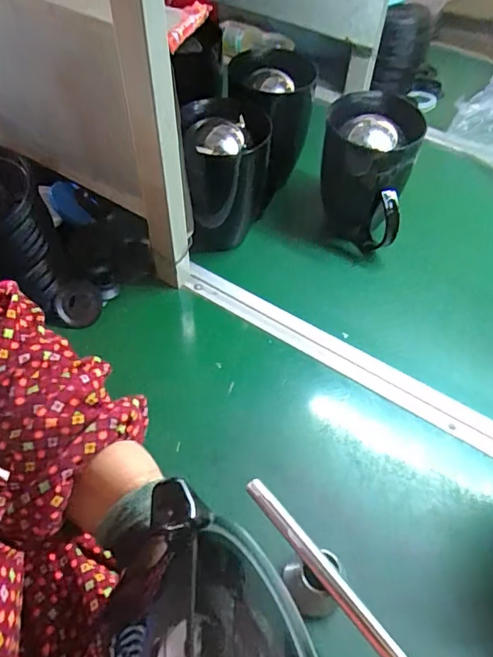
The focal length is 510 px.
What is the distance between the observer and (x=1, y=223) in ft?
1.853

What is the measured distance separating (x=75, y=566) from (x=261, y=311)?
396 millimetres

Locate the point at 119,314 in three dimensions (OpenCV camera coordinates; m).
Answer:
(-0.174, -0.019, 0.697)

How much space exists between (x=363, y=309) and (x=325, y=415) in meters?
0.197

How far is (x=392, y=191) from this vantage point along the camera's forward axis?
69.1 cm

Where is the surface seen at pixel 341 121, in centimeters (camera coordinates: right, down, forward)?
(13.2, -28.6, 70.5)

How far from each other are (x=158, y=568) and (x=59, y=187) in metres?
0.617

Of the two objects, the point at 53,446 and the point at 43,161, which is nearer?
the point at 53,446

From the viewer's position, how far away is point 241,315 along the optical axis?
70.8 cm

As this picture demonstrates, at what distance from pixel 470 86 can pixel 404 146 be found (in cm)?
57.9

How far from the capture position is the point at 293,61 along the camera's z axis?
766mm

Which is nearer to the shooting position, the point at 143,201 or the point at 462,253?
the point at 143,201

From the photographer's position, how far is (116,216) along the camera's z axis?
74.6 centimetres

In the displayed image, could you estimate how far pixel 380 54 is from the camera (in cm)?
96.8

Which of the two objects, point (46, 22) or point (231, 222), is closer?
point (46, 22)

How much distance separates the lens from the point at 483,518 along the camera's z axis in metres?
0.554

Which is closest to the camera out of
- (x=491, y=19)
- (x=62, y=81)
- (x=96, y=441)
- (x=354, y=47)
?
(x=96, y=441)

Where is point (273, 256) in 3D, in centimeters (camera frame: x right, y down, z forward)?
(4.2, -11.1, 78.4)

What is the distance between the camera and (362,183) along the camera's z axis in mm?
718

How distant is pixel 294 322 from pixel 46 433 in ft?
1.326

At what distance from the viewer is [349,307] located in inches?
29.41

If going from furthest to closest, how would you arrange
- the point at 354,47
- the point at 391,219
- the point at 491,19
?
the point at 491,19 → the point at 354,47 → the point at 391,219

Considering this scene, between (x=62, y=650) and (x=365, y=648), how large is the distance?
270 mm
